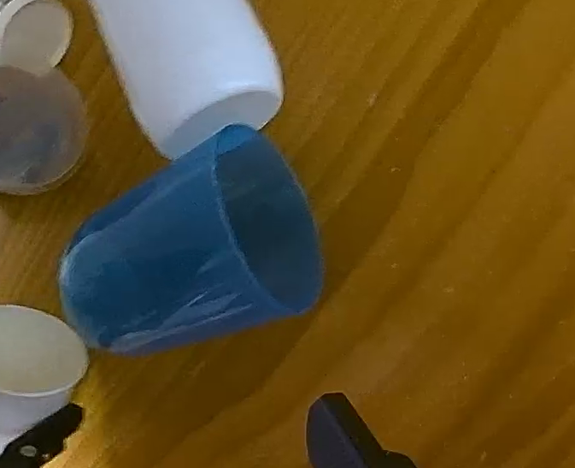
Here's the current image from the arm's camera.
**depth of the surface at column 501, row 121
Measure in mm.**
around 175mm

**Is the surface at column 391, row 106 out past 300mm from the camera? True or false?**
false

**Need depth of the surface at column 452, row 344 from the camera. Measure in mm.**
around 183mm

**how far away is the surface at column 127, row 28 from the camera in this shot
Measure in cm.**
around 19.1cm

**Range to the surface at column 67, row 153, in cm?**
around 26.0cm

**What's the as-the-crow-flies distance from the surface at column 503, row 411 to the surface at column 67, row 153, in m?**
around 0.238m

